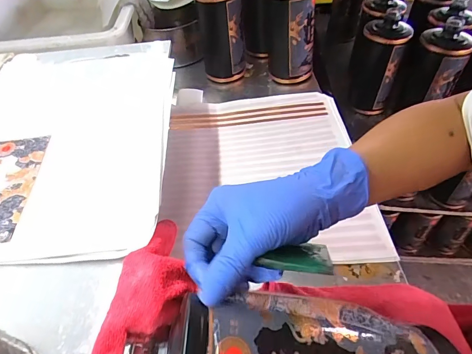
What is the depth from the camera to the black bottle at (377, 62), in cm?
64.8
